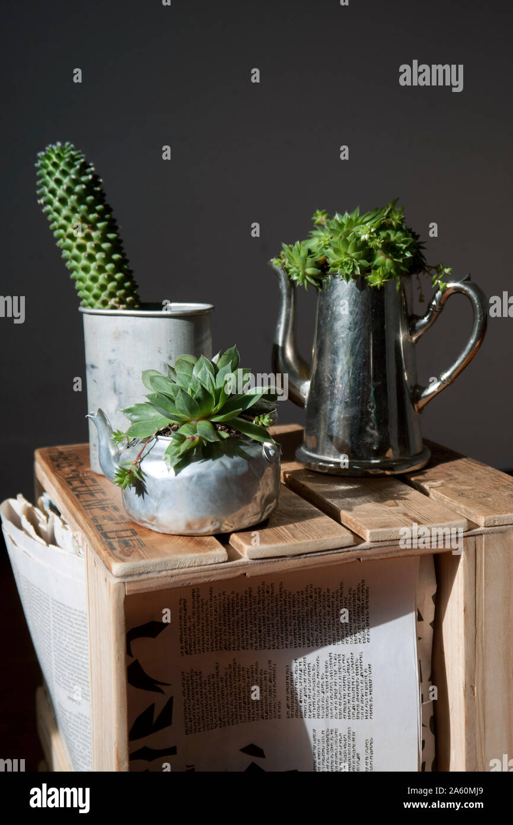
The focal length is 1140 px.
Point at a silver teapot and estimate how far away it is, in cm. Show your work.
Position in the image: (365, 373)
Endpoints: (335, 473), (392, 282)
Apparent size = √((392 - 335)² + (473 - 282)²) = 199 px
Actual size ≈ 17.9 cm
Distance from the camera = focal length × actual size / apparent size = 1140 × 17.9 / 199 = 102.5 cm
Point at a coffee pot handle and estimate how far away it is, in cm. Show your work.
Position in the image: (468, 349)
Endpoints: (420, 412), (469, 276)
Apparent size = √((469 - 420)² + (412 - 276)²) = 145 px
Actual size ≈ 13.1 cm
Distance from the camera = focal length × actual size / apparent size = 1140 × 13.1 / 145 = 103.0 cm
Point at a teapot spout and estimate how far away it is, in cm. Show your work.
Position in the image: (288, 344)
Endpoints: (280, 266), (298, 405)
Apparent size = √((298 - 280)² + (405 - 266)²) = 140 px
Actual size ≈ 13.3 cm
Distance from the camera = focal length × actual size / apparent size = 1140 × 13.3 / 140 = 108.3 cm
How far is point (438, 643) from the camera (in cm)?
98.8
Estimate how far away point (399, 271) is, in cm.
101.0
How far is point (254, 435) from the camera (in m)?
0.891
